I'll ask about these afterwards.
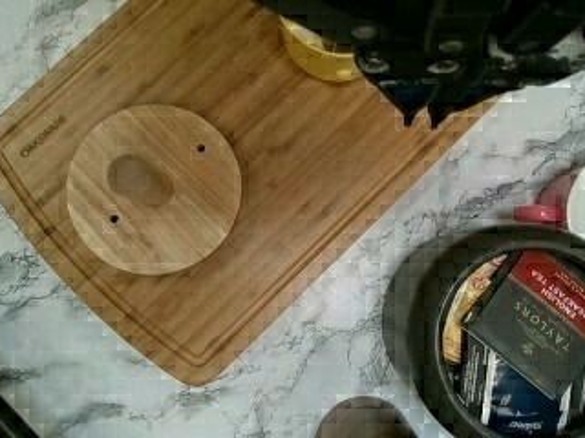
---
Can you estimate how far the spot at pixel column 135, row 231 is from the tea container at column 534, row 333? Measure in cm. Approximately 31.6 centimeters
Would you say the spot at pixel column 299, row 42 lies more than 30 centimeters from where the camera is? Yes
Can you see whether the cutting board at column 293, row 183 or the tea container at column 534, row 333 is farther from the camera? The cutting board
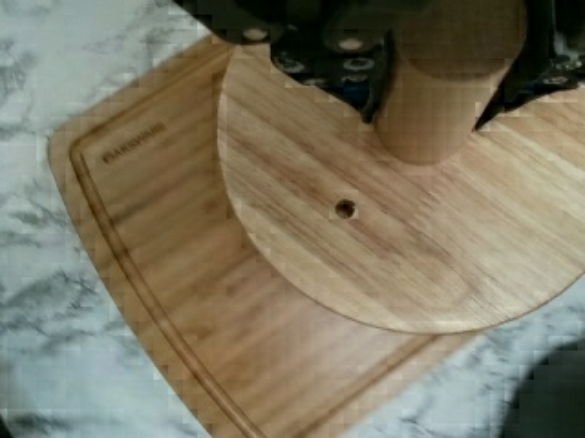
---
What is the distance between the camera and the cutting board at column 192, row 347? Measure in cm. Approximately 39.3 centimeters
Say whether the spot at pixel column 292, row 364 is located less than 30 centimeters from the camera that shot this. No
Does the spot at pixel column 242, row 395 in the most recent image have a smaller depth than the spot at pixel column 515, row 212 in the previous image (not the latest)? Yes
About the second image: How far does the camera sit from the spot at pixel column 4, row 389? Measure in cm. Approximately 41.1 centimeters
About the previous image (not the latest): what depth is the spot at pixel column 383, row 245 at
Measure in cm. Approximately 51.2 centimeters
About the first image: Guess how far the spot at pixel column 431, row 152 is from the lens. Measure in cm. Approximately 50.0 centimeters
